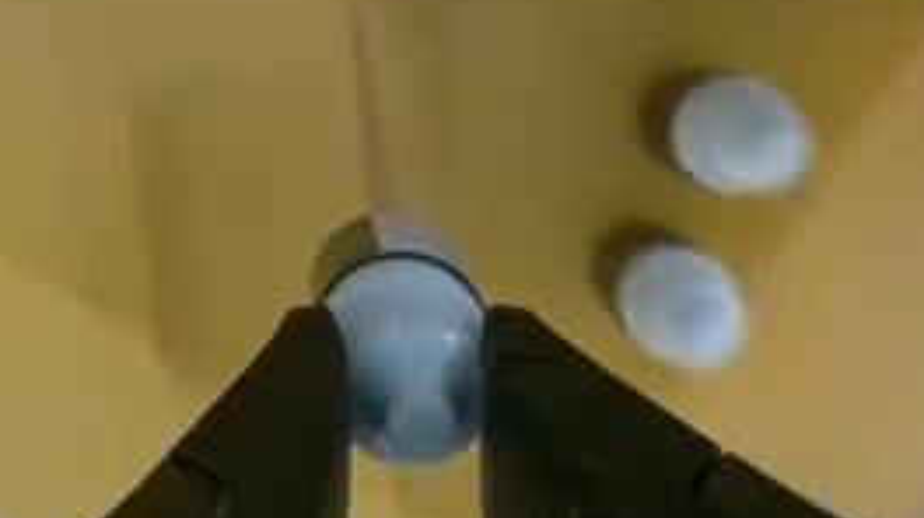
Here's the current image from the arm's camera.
If the left and right halves of the photo were swapped, would the white cap at (684, 309) end up in the left half?
Answer:
Yes
Would the white cap at (684, 309) have to move rightward in the picture to reach its centre?
Answer:
No
